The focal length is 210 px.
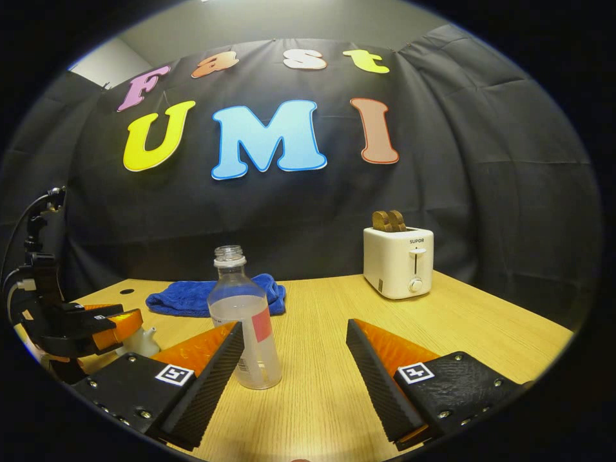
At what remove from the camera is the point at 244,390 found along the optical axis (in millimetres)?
165

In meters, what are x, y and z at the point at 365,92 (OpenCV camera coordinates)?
(0.237, -0.621, 0.618)

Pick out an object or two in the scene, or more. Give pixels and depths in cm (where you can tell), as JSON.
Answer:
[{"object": "bottle", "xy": [244, 321]}, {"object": "white toaster", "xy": [397, 262], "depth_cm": 38.0}]

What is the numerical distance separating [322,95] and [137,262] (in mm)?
1026

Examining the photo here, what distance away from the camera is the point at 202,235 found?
613 millimetres

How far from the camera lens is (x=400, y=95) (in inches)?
24.47

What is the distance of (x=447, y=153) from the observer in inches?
24.76

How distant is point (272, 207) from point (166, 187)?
1.340 feet

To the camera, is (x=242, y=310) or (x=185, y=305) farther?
(x=185, y=305)

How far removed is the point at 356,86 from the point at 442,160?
473 millimetres

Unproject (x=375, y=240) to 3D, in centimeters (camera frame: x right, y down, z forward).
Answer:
(15.8, 2.3, 45.8)

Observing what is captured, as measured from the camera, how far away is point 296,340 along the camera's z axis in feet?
0.942

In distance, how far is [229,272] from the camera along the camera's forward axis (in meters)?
0.168

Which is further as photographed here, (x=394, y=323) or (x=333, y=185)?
(x=333, y=185)

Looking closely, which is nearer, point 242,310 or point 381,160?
point 242,310

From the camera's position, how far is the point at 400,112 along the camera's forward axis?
2.040ft

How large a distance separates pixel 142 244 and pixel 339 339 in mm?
761

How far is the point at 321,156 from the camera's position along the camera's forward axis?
616 millimetres
